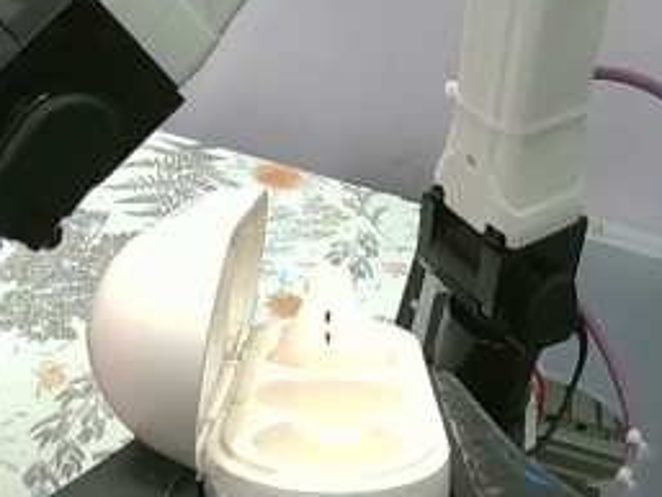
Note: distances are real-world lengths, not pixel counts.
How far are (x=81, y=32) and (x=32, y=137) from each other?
35 mm

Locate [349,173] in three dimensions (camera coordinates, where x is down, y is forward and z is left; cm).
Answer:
(-6.5, 88.3, -1.6)

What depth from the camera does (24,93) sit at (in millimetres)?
302

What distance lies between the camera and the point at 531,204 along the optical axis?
0.50 meters

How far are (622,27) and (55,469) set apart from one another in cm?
53.1

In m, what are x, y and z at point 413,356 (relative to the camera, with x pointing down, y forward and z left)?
(0.013, 0.119, -0.010)

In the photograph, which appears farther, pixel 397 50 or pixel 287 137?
pixel 287 137

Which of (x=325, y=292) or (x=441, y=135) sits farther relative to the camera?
(x=441, y=135)

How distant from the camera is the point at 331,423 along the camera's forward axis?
4.03 inches

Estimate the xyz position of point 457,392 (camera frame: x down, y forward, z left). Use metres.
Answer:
(0.019, 0.131, -0.016)

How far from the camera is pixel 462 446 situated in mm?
110

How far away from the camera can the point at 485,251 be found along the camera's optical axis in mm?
516

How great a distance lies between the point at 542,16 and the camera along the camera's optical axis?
17.08 inches

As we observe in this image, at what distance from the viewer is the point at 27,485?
50.0cm

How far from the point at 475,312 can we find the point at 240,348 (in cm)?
44.6

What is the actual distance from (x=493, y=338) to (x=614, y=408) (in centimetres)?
13.5

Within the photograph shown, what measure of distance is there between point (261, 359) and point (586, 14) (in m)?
0.37

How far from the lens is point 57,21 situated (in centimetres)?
29.7

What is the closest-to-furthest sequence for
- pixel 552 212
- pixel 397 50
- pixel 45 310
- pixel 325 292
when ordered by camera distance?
pixel 325 292
pixel 552 212
pixel 45 310
pixel 397 50

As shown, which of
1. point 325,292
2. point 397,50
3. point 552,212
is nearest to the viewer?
point 325,292

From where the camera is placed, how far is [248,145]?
0.89 metres

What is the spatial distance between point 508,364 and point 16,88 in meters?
0.35
